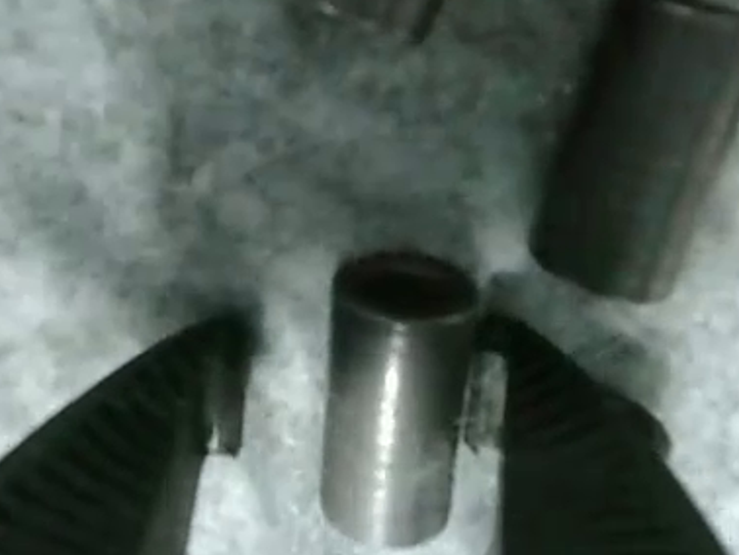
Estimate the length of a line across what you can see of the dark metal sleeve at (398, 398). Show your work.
Actual size ≈ 1.8 cm
Edges: (328, 394), (462, 402)
Apparent size = √((462 − 328)² + (402 − 394)²) = 134 px
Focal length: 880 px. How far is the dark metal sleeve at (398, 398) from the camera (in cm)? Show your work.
Depth = focal length × actual size ÷ apparent size = 880 × 1.8 ÷ 134 = 11.8 cm
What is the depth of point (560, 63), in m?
0.115
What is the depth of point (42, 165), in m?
0.118
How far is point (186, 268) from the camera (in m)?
0.125
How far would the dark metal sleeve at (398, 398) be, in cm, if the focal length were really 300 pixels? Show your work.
Depth = focal length × actual size ÷ apparent size = 300 × 1.8 ÷ 134 = 4.0 cm
